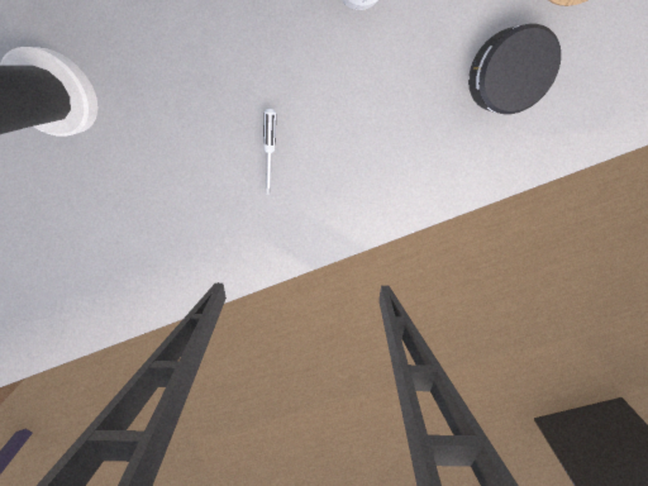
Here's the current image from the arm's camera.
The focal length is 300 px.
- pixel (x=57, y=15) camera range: 12.5 inches
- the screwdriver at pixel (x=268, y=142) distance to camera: 14.7 inches
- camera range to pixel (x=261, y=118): 14.7 inches
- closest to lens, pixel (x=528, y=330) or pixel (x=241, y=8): pixel (x=241, y=8)
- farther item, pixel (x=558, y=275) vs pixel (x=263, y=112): pixel (x=558, y=275)
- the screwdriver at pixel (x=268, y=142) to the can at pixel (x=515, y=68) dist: 11.1 inches
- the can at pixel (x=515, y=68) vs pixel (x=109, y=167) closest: the can at pixel (x=515, y=68)
